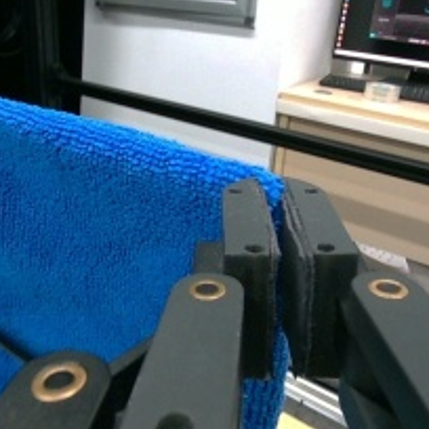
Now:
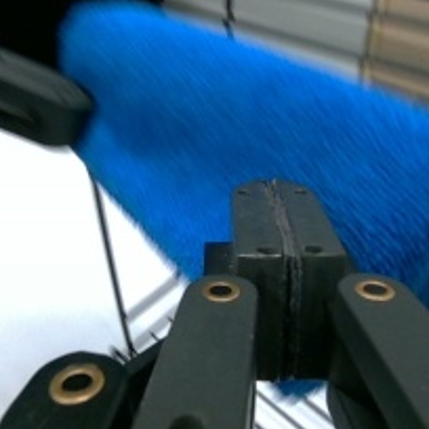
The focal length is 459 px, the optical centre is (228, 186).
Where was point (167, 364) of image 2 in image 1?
on the gripper
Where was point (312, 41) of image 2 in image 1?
hidden
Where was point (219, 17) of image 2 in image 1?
hidden
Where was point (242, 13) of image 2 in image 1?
hidden
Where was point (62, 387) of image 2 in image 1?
on the gripper
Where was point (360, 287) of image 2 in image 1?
on the gripper
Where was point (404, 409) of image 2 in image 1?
on the gripper
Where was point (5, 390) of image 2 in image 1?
out of view
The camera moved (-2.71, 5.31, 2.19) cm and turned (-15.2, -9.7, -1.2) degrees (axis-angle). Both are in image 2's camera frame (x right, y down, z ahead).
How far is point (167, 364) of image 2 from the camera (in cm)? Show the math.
Same point in image 1: it moves with the camera, so can't triangulate
Estimated depth ~ 5.4 cm
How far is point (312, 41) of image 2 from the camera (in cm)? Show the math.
Same point in image 1: hidden, so can't triangulate
Estimated depth ~ 150.1 cm
